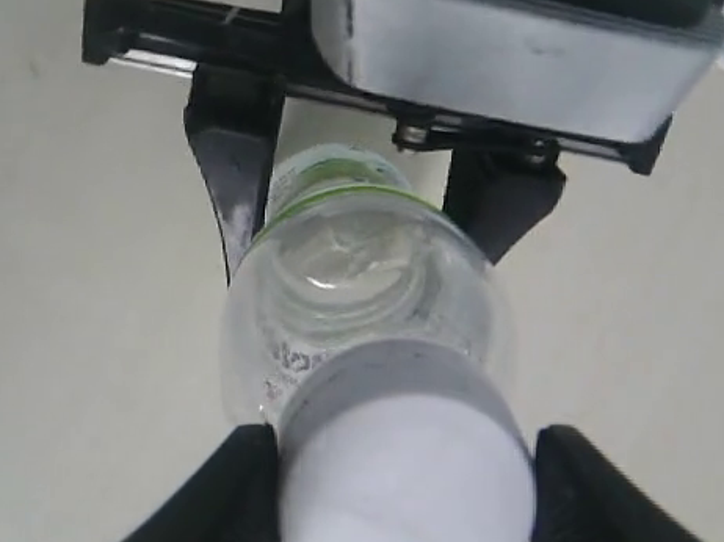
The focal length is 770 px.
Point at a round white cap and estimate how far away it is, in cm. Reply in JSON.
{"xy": [406, 498], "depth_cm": 10.0}
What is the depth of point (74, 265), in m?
0.31
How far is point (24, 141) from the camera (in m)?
0.30
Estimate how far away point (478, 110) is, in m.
0.15
